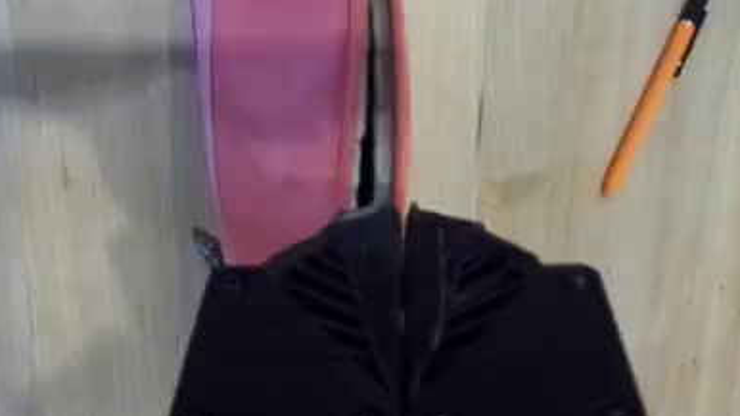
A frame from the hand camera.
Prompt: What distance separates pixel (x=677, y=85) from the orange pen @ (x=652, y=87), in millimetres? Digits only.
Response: 24

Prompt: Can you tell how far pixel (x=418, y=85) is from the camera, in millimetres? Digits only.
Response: 369

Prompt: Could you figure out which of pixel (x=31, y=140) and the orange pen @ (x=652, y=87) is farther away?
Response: orange pen @ (x=652, y=87)

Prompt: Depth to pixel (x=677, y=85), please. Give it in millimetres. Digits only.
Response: 423

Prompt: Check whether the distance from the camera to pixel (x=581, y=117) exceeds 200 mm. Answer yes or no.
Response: Yes

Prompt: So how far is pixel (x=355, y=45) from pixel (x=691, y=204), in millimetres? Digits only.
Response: 295

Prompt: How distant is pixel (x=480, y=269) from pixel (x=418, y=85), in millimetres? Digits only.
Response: 230

